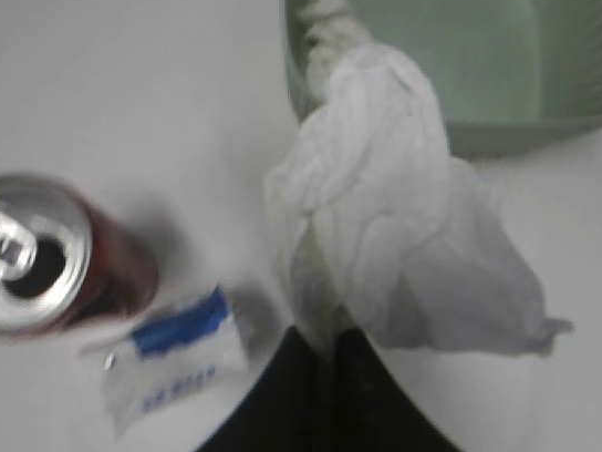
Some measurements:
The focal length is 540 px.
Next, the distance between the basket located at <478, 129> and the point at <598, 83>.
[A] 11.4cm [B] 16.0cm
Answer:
A
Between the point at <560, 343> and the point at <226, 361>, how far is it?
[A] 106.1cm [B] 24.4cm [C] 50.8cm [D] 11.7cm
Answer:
B
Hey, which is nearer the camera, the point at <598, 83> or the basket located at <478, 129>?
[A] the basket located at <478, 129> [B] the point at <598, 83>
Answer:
A
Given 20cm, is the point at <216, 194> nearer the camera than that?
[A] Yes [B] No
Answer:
B
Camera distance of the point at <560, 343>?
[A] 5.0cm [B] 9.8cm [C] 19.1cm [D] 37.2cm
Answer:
D
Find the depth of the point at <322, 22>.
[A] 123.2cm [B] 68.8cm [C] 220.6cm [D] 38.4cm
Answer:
D
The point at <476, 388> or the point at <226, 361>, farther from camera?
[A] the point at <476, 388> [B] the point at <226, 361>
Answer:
A
